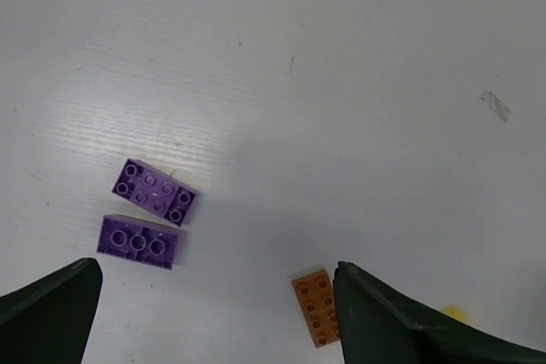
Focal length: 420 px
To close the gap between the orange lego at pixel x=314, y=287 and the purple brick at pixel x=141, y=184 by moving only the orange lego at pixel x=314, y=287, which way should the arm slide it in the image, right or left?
left

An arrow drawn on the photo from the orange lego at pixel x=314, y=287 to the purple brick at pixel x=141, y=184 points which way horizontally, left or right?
left

